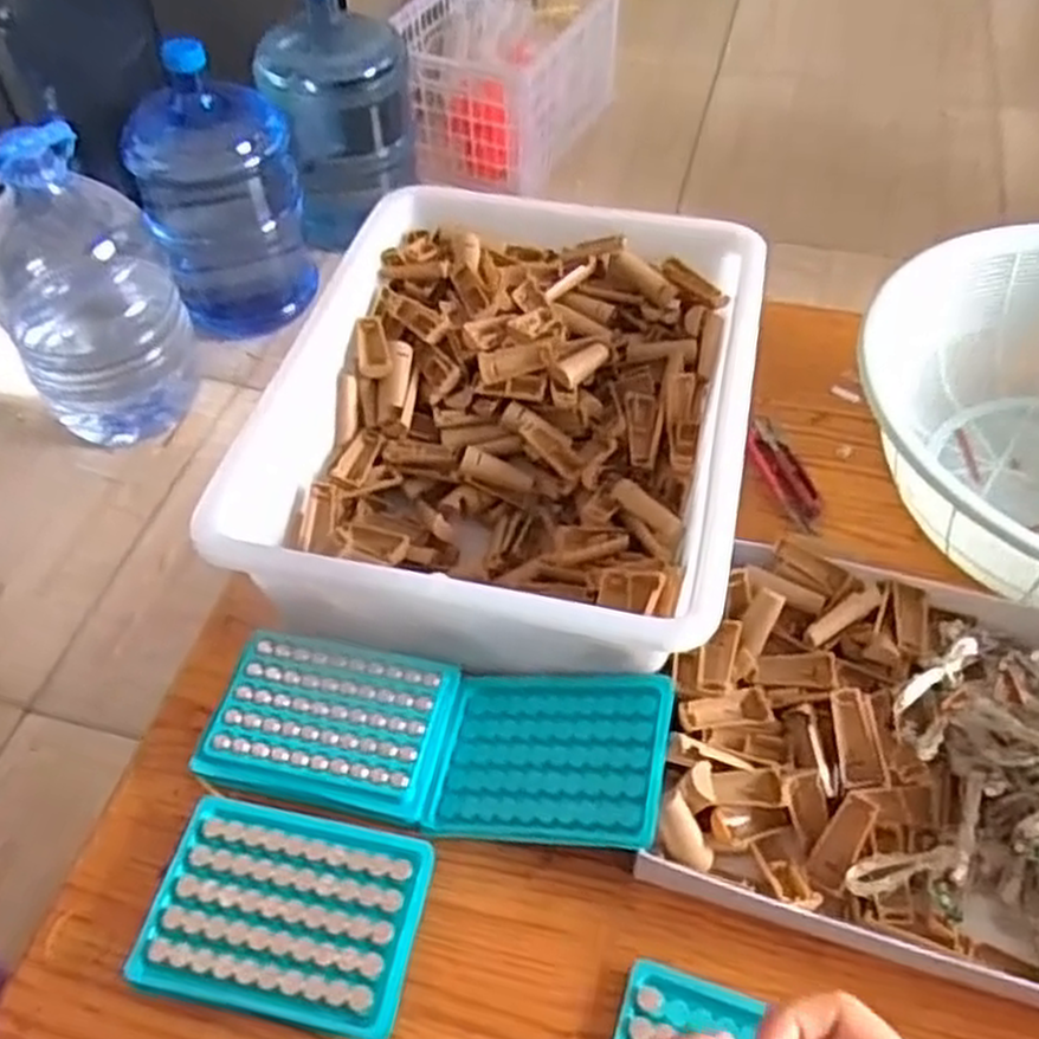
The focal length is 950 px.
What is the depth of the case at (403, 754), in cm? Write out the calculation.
Edges: (207, 721), (663, 772)
True size ≈ 25.5 cm
Size in the image = √((663 − 207)² + (772 − 721)²) = 459 px
Distance from the camera = focal length × true size / size in the image = 950 × 25.5 / 459 = 52.8 cm
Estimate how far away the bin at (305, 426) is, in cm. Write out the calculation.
Edges: (193, 511), (738, 511)
True size ≈ 36.7 cm
Size in the image = 738 − 193 = 545 px
Distance from the camera = focal length × true size / size in the image = 950 × 36.7 / 545 = 64.0 cm
